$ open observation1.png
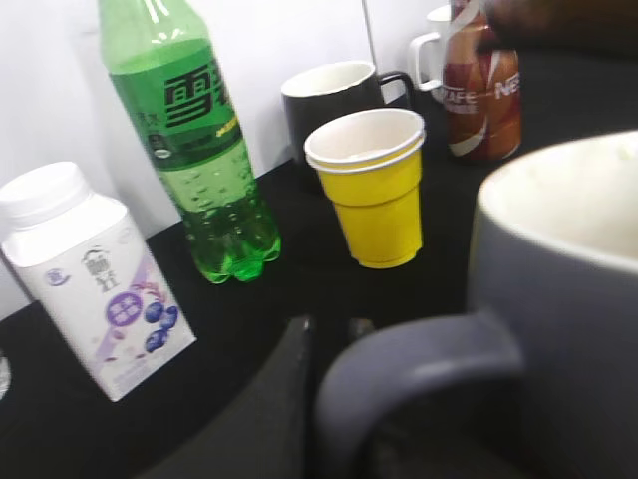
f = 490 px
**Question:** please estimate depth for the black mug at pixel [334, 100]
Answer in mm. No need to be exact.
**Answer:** The camera is 374 mm from the black mug at pixel [334, 100].

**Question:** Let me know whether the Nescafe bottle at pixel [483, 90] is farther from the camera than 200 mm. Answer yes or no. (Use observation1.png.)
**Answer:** yes

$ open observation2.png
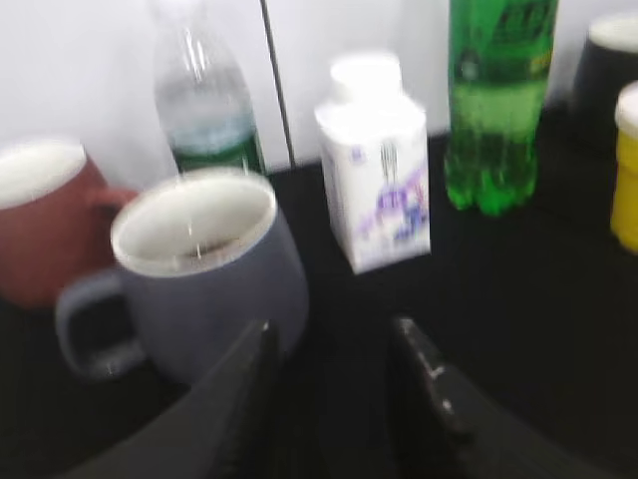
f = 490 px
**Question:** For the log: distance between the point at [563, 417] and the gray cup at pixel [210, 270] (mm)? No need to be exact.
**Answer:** roughly 157 mm

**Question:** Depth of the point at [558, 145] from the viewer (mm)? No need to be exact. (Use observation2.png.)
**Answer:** Roughly 394 mm.

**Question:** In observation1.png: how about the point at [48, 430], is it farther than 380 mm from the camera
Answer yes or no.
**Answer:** no

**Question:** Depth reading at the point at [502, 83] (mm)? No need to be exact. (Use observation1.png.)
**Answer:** The point at [502, 83] sits about 369 mm away.

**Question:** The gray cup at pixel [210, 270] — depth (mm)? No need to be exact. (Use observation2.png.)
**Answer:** That's 193 mm.

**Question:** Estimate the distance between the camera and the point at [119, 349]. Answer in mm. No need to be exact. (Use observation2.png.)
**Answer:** It's 258 mm away.

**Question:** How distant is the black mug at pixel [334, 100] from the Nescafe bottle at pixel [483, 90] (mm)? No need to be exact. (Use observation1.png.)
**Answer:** Around 112 mm.

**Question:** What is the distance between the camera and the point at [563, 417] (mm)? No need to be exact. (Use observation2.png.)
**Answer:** 206 mm from the camera.

